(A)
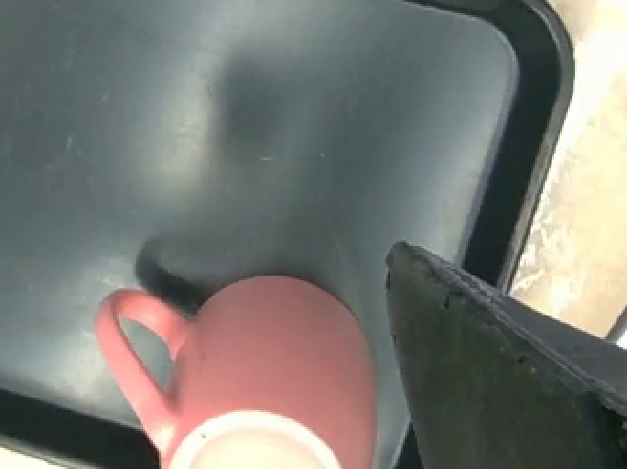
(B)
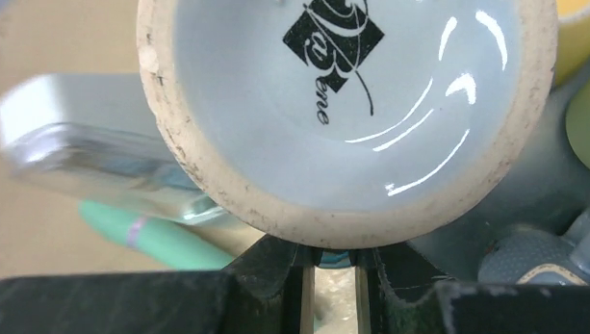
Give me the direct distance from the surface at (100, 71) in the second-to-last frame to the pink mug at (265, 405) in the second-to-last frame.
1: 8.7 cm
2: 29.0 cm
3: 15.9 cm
3

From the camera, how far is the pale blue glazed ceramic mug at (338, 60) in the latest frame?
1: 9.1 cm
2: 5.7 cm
1

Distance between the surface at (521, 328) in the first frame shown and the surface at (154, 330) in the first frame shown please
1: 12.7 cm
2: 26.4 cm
2

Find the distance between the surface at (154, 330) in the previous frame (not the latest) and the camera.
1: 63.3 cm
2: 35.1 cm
2

